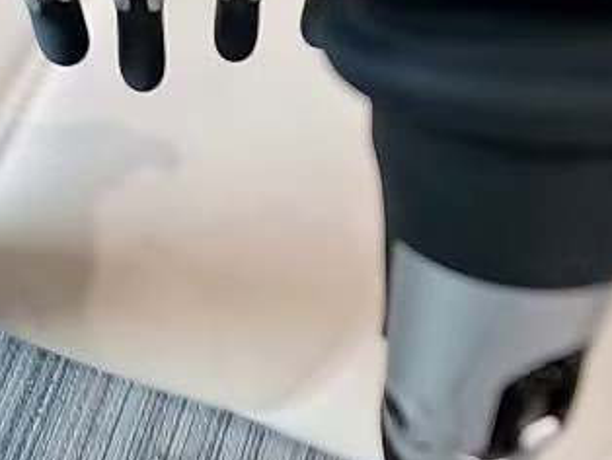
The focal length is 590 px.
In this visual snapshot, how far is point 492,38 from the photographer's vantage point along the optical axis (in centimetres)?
5.0

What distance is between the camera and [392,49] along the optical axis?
53mm

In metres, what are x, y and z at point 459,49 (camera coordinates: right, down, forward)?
(0.013, -0.015, 0.051)

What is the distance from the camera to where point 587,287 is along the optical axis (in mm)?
62

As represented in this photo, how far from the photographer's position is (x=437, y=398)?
0.234 feet

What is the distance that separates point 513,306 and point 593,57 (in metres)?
0.024

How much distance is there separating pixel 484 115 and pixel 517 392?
0.105 feet

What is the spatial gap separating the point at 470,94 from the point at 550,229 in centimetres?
1.5

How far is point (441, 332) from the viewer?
0.217 feet

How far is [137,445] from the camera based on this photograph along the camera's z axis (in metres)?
0.643

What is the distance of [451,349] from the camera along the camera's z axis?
0.218ft

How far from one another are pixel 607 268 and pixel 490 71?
2.3 cm

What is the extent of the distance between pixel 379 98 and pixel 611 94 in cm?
1.8

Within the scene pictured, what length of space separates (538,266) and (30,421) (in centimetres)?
66.9

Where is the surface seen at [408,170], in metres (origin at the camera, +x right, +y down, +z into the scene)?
(0.010, -0.006, 0.060)

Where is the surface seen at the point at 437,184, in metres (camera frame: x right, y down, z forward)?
(0.012, -0.005, 0.058)

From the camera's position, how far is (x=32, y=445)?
61.4 cm

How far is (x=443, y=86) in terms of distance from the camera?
5.2cm
